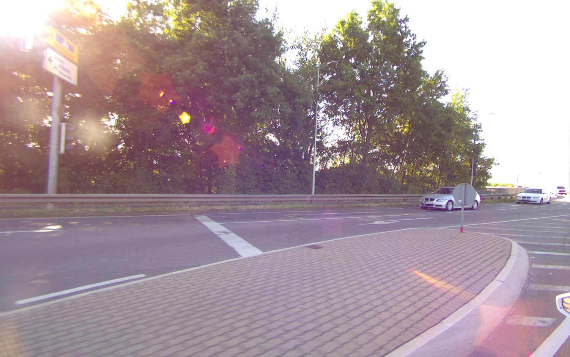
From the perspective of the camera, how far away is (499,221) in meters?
11.5

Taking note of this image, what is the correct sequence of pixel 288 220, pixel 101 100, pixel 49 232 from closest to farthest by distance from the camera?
pixel 49 232 → pixel 288 220 → pixel 101 100

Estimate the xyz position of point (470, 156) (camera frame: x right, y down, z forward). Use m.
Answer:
(18.26, -2.32, 29.08)

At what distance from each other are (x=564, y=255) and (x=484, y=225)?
402 cm

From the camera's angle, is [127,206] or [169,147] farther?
[169,147]

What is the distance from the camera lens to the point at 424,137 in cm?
2127

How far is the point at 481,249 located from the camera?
5.92 meters

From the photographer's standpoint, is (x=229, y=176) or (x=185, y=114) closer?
(x=185, y=114)

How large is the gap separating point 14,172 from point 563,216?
1173 inches

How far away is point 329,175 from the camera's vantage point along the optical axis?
21782 millimetres

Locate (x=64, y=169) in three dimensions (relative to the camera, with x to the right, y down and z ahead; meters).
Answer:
(-11.30, -0.55, 14.84)

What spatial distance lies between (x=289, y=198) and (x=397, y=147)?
10675 mm

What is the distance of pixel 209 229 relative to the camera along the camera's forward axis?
8.27 meters

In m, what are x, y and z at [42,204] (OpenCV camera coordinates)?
(-9.49, 0.90, 11.31)

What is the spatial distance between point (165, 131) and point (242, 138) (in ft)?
21.2

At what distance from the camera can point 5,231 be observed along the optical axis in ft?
23.6

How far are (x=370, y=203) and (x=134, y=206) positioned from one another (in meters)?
13.2

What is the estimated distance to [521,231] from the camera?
9154 mm

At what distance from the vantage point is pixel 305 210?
13828 millimetres

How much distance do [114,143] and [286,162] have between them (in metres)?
11.4

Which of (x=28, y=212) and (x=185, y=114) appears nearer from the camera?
(x=28, y=212)

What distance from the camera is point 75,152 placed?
57.9 feet

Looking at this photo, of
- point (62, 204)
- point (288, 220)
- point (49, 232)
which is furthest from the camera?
point (62, 204)
